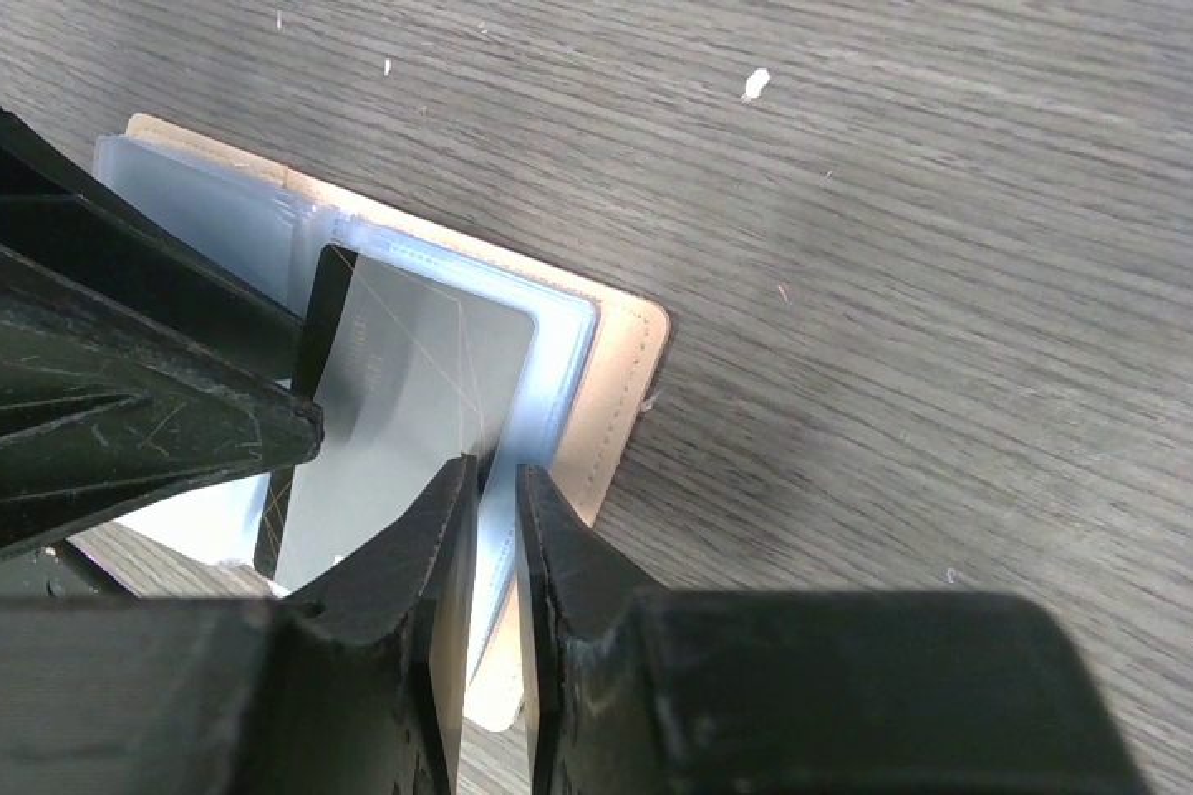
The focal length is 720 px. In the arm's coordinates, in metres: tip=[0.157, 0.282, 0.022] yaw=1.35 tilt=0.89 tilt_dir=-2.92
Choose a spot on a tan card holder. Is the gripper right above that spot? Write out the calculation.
Tan card holder: at (633, 323)
Going straight down, the gripper lands at: (499, 477)
Offset right in the picture ≈ 0.027 m
Offset up in the picture ≈ 0.033 m
Picture right, in the arm's axes = (cos(yaw), sin(yaw)) = (cos(1.35), sin(1.35)) = (0.219, 0.976)
Picture up, in the arm's axes = (-sin(yaw), cos(yaw)) = (-0.976, 0.219)
Move = offset right · picture right + offset up · picture up = 0.027 · (0.219, 0.976) + 0.033 · (-0.976, 0.219) = (-0.026, 0.034) m
Target = tip + move = (0.157, 0.282) + (-0.026, 0.034) = (0.131, 0.316) m
Distance to move = √((-0.026)² + 0.034²) = 0.043 m
Lined up (within 0.02 m)? 0.043 ≥ 0.02, so no
